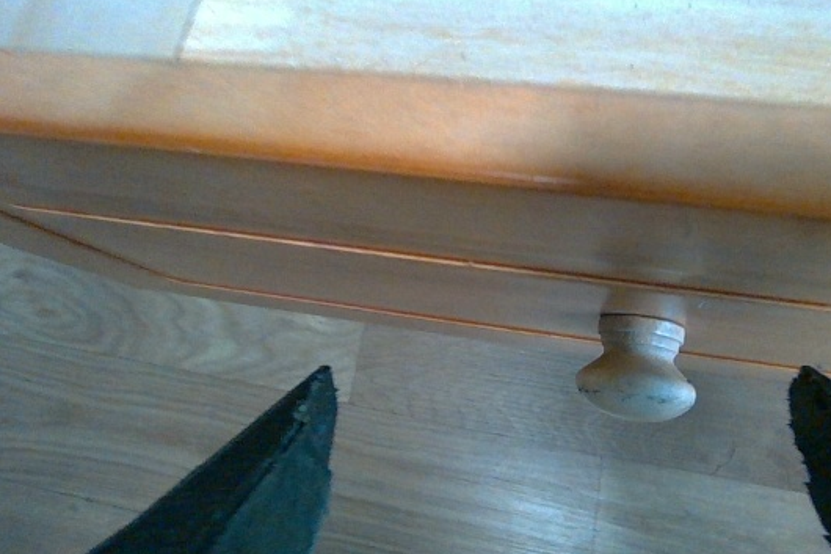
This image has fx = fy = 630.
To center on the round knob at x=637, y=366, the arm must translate right.
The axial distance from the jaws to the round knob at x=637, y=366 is 0.7 inches.
